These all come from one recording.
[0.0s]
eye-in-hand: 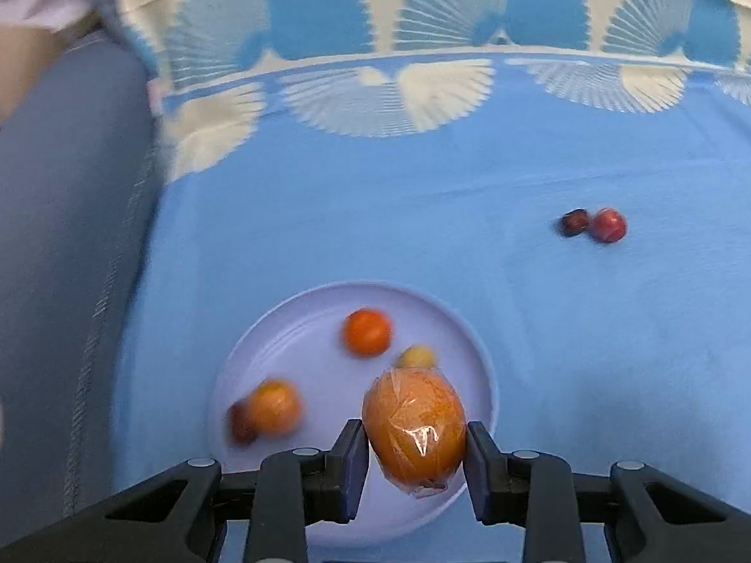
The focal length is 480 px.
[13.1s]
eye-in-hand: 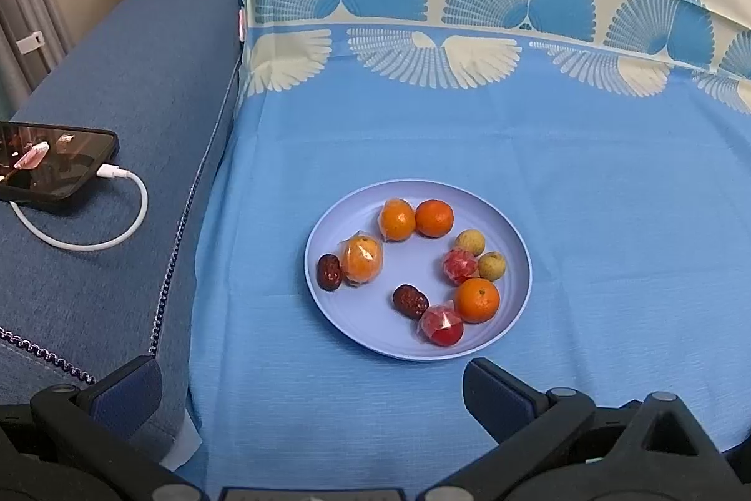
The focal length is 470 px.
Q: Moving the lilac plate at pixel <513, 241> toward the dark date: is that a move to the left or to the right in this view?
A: Left
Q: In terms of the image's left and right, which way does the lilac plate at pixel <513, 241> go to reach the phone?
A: Left
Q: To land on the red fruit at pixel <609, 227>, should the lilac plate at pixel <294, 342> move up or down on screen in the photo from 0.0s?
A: Up
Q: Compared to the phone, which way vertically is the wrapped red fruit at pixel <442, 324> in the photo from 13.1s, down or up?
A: Down
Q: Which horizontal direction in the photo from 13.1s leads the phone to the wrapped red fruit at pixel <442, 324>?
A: Right
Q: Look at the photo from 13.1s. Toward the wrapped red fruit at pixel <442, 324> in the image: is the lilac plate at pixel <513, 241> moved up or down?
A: Down
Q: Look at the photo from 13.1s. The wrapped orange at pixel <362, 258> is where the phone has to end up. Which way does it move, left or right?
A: Right
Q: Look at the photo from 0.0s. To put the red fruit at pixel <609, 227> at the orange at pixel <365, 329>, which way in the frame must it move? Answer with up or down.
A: Down
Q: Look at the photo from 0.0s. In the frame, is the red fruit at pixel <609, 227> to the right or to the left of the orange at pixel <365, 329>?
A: Right
